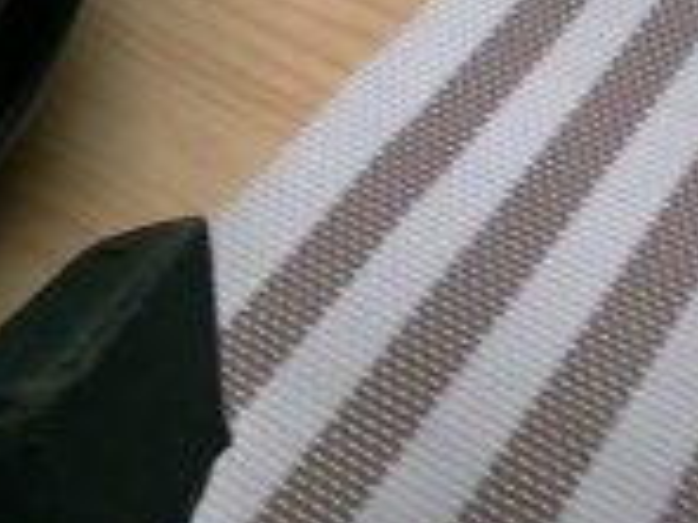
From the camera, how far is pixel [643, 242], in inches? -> 6.2
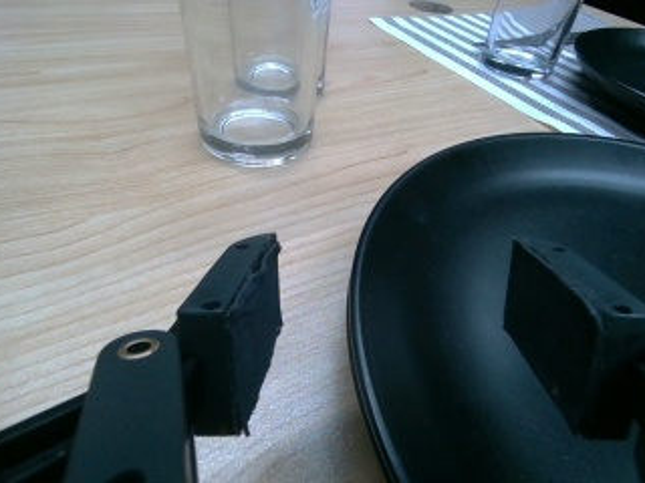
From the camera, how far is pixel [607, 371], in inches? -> 2.5
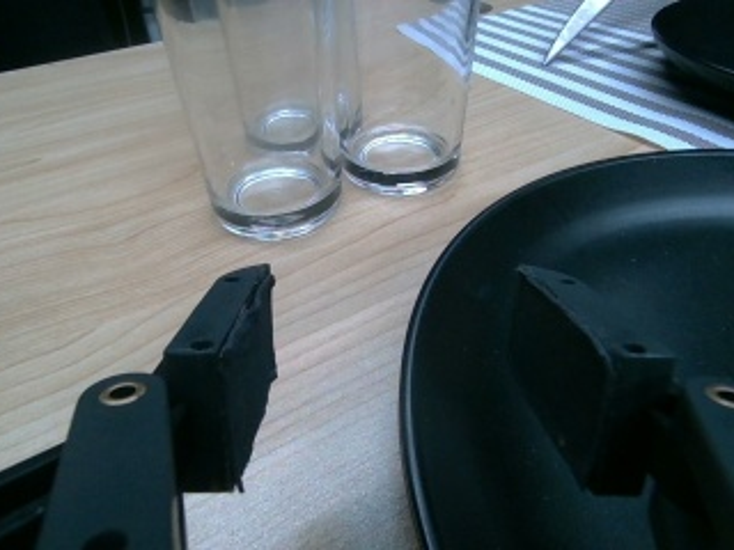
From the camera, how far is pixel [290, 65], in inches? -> 6.4
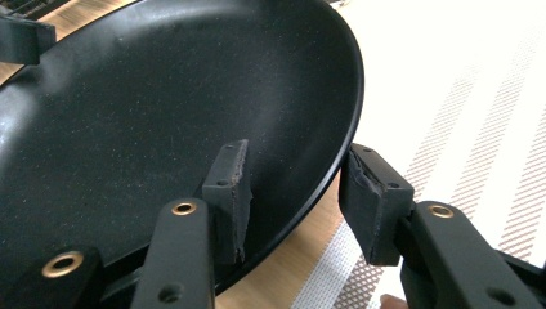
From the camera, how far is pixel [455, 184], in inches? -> 5.4
